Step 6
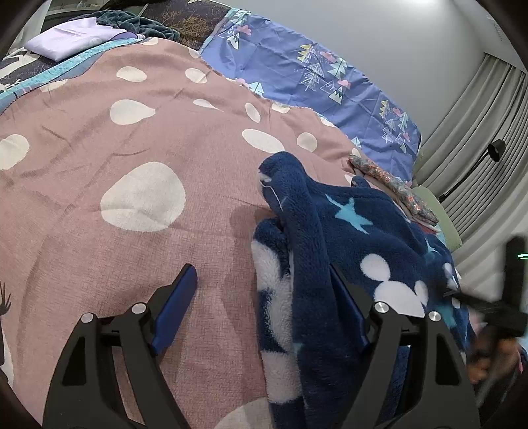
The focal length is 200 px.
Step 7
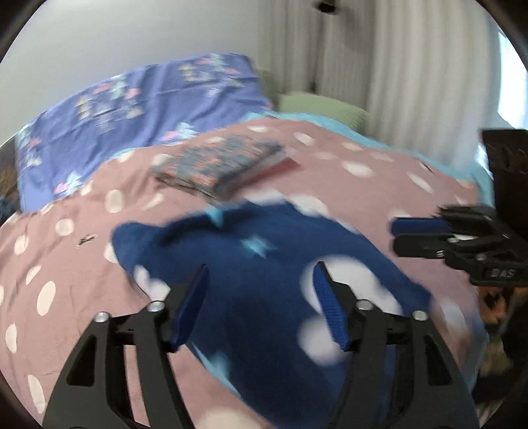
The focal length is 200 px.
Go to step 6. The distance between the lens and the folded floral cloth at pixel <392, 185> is 43.9 centimeters.
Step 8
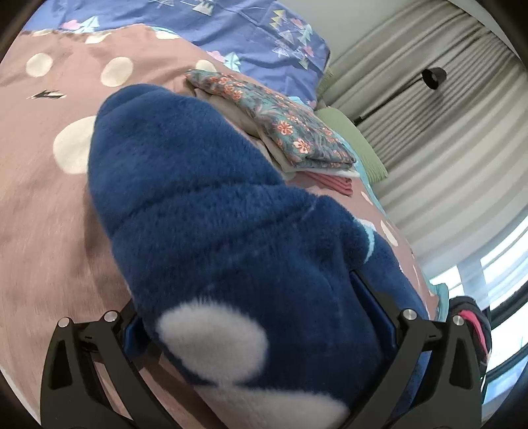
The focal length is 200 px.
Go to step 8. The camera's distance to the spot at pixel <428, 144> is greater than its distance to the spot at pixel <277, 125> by 61.0 centimeters.
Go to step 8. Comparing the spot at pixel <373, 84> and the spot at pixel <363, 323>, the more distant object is the spot at pixel <373, 84>.
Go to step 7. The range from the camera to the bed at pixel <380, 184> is 37.8 centimeters.
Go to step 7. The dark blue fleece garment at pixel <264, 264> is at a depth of 17.1 centimeters.
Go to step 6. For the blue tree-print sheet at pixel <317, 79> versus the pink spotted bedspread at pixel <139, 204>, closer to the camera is the pink spotted bedspread.
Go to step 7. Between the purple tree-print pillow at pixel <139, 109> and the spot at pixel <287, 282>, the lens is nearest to the spot at pixel <287, 282>.
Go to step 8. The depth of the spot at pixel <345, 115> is 115.7 centimeters.
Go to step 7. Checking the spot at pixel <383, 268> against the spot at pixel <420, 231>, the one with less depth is the spot at pixel <420, 231>.
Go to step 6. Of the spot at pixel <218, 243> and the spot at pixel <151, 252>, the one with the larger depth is the spot at pixel <218, 243>.
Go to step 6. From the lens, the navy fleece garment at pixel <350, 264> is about 12.3 centimeters away.
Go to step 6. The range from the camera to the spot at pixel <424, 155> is 126.2 centimeters.
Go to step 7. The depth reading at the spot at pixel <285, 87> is 128.4 centimeters.
